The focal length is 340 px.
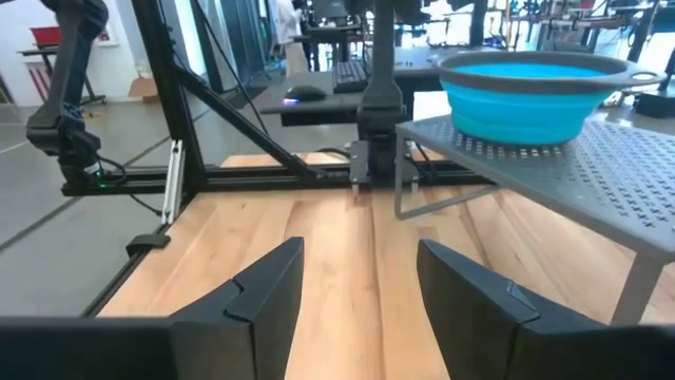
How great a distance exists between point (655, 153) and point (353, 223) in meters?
0.363

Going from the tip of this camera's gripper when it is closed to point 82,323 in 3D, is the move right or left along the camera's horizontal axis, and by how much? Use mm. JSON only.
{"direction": "left", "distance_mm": 36}

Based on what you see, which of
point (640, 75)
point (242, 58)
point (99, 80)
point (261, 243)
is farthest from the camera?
point (242, 58)

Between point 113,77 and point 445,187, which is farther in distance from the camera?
point 113,77

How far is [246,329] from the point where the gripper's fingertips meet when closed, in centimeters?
5.8

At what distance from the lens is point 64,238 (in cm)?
205.3

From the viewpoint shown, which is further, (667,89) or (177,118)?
(667,89)

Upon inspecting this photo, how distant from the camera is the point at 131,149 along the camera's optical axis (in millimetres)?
3284

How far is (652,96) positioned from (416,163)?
3.989 meters

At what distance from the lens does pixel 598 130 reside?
0.403m

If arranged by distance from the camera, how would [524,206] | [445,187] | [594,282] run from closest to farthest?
[594,282], [524,206], [445,187]

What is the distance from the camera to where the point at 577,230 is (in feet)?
1.604

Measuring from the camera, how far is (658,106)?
3.236 m

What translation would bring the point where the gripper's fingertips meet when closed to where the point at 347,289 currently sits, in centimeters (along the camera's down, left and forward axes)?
(9.9, -0.4, 30.5)

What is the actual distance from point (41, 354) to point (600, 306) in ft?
1.554

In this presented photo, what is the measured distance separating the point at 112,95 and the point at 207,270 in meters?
5.509

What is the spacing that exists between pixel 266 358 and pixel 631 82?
36.3cm

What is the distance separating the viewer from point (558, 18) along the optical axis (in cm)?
386.5

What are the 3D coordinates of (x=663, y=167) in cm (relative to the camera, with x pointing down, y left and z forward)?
(-2.3, -30.3, 31.2)

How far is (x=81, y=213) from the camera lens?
2.313 m

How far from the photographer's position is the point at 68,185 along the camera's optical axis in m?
0.669

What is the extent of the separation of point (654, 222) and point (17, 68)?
609.2 centimetres

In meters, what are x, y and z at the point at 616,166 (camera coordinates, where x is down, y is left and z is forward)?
(-0.024, -0.266, 0.320)

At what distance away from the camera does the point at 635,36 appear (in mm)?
3445

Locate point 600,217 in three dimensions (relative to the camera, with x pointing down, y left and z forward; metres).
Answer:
(0.019, -0.197, 0.251)

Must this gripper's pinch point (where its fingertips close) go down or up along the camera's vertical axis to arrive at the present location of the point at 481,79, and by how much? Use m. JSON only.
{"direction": "up", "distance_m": 0.127}

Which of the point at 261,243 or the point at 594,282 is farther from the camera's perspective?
the point at 261,243
